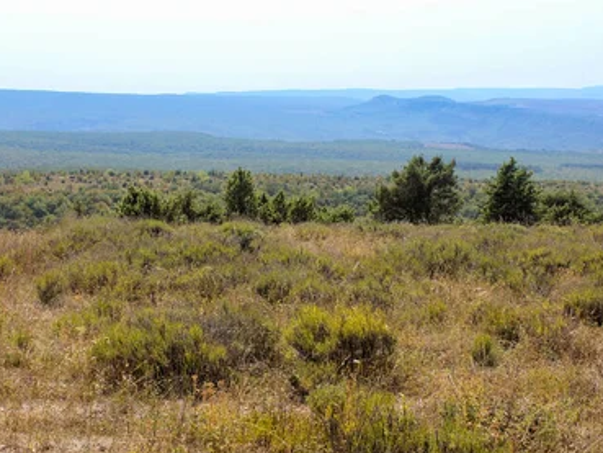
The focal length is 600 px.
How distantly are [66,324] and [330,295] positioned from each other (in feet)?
10.7

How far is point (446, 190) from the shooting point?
2866 cm

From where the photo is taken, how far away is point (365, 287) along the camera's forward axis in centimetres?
809

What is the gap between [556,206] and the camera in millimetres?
29465

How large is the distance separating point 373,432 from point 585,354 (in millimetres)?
3392

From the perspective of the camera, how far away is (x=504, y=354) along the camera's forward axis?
19.7ft

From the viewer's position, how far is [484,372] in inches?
220

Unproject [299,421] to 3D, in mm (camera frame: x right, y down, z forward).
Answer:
(-14, 1378, 4228)

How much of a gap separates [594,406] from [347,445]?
2297 millimetres

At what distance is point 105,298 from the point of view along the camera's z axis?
7.74 meters

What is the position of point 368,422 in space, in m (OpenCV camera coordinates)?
(0.42, 1.25, 3.82)

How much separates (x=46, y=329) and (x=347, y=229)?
9503 mm

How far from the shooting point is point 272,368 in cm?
553

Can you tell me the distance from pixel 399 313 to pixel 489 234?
22.6 feet

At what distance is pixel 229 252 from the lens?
10.3 metres

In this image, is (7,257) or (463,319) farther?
(7,257)

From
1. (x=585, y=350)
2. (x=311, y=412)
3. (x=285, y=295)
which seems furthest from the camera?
(x=285, y=295)

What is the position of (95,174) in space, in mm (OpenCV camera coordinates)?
(-27605, -6994, 78523)

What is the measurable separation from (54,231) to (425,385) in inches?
384

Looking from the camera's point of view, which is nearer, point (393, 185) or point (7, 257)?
point (7, 257)

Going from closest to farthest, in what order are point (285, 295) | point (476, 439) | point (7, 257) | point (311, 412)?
point (476, 439), point (311, 412), point (285, 295), point (7, 257)

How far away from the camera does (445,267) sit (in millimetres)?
9999

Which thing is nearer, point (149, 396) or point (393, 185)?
point (149, 396)
